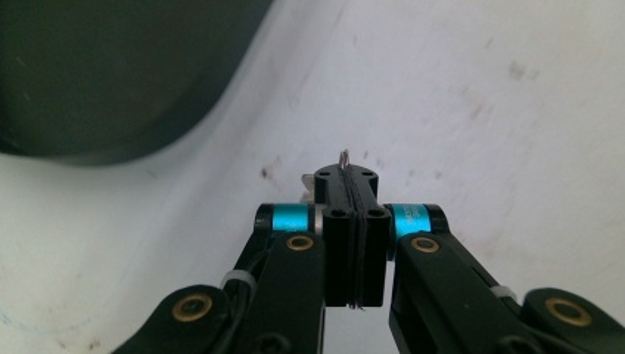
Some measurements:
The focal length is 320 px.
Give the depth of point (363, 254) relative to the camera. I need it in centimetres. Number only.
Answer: 8.1
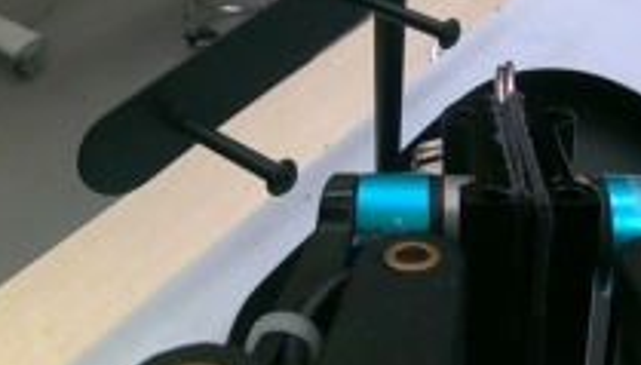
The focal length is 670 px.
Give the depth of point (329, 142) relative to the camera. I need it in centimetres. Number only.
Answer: 43.3
